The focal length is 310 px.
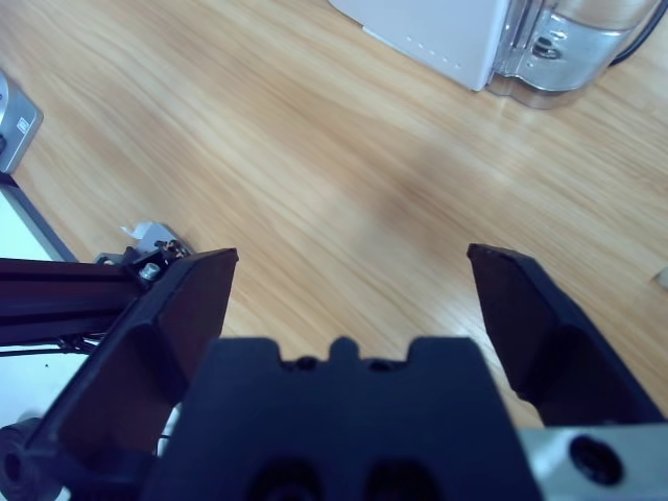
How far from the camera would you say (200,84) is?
326mm

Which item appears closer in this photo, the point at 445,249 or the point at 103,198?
the point at 445,249

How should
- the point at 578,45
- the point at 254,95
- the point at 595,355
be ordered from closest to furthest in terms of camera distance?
1. the point at 595,355
2. the point at 578,45
3. the point at 254,95

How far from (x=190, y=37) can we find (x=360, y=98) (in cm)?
21.3

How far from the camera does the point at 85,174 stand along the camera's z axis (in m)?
0.362

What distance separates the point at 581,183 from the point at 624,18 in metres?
0.109

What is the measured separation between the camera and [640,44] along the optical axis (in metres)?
0.224

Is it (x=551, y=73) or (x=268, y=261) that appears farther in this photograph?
(x=268, y=261)

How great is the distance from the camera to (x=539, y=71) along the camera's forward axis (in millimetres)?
213

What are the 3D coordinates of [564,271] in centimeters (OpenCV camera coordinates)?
(16.6, 0.5, 23.2)

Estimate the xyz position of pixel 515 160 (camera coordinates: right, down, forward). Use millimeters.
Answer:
(136, -83, 244)

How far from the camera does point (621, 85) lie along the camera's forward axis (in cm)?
22.7

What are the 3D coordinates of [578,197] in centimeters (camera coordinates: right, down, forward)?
(17.7, -5.1, 23.2)

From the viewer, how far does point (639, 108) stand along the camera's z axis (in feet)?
0.733

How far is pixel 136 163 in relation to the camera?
342 millimetres

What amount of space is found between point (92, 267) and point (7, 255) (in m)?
0.285

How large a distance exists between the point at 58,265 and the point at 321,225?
201 mm

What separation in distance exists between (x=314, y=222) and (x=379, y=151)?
3.34 inches

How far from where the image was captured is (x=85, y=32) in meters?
0.378

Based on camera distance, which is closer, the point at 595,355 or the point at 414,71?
the point at 595,355

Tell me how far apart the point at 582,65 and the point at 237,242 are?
299 millimetres

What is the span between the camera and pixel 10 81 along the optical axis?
16.17 inches

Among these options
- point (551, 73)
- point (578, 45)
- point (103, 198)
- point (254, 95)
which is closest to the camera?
point (578, 45)
